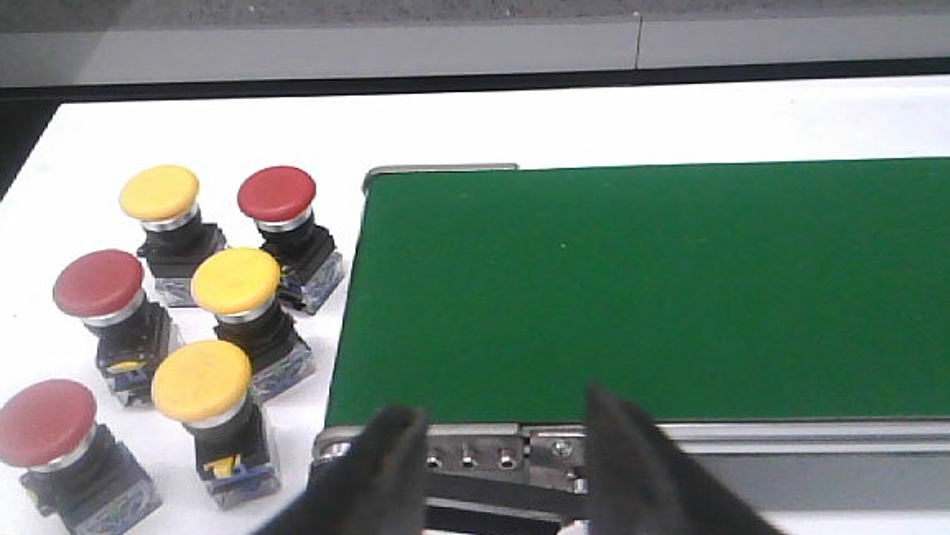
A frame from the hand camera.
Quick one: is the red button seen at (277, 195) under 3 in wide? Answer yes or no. yes
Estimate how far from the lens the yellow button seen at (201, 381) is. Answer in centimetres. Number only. 32.2
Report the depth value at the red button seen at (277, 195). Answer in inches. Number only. 15.6
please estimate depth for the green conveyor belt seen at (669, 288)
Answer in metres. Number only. 0.353
